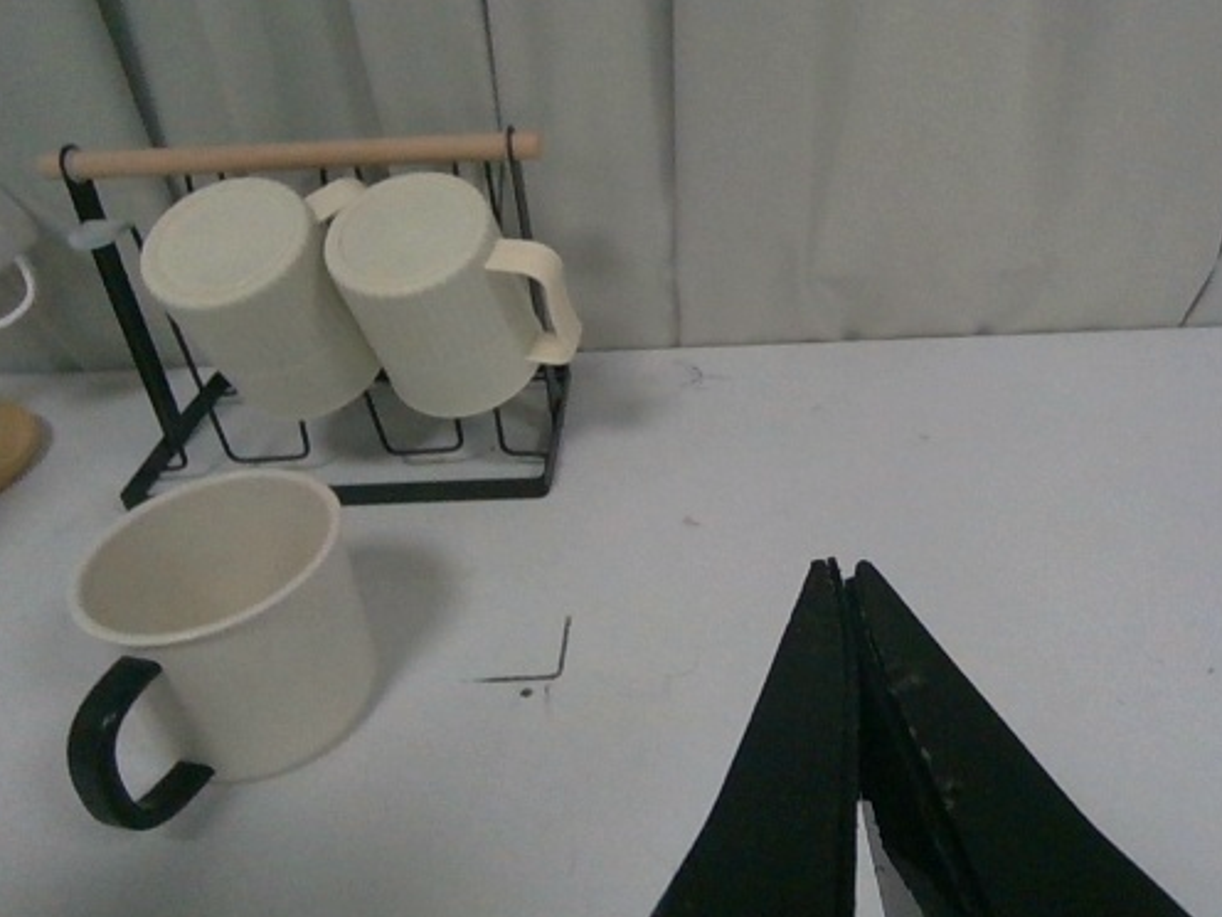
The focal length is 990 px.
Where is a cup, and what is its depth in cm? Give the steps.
Pixel: (220, 592)
Endpoints: (170, 495), (237, 780)
Span in the image = √((237 − 170)² + (780 − 495)²) = 293 px
Physical span ≈ 11.2 cm
Depth = focal length × physical span ÷ span in the image = 990 × 11.2 ÷ 293 = 37.8 cm
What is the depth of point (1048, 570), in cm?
46.6
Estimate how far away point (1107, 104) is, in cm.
54.5
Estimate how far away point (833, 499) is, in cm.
51.4
